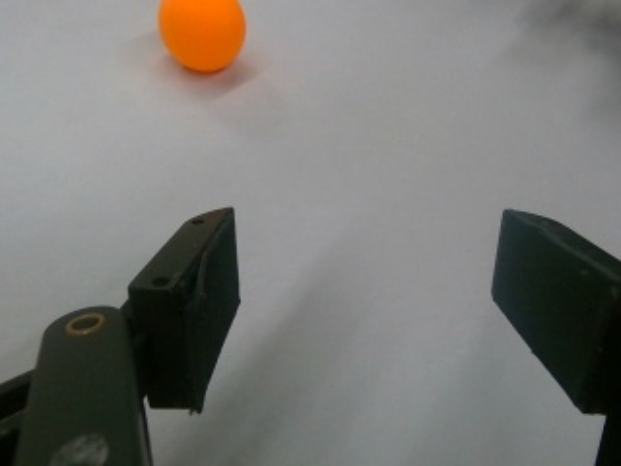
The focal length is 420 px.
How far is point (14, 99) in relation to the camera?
18.6 cm

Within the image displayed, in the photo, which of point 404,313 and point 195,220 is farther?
point 404,313

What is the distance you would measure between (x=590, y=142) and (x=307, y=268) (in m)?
0.189

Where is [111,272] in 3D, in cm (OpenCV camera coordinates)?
(-6.9, 1.4, 14.9)

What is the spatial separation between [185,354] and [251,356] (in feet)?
0.231

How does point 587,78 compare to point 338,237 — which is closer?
point 338,237

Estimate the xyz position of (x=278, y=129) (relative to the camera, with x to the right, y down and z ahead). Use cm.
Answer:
(-1.5, -4.9, 20.0)

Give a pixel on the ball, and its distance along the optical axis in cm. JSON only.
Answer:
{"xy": [202, 33], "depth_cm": 18.9}

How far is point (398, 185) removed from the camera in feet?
0.628

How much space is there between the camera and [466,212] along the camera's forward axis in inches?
7.43

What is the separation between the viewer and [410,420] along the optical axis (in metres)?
0.135

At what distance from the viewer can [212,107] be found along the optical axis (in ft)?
0.661

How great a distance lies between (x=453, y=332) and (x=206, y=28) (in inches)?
6.52

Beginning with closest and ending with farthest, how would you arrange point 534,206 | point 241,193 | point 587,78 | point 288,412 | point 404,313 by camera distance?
point 288,412, point 404,313, point 241,193, point 534,206, point 587,78

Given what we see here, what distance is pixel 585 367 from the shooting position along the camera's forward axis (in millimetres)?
73

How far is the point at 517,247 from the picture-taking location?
0.095 meters

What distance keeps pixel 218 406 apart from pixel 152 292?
0.075 m

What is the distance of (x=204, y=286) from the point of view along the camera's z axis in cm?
8.0
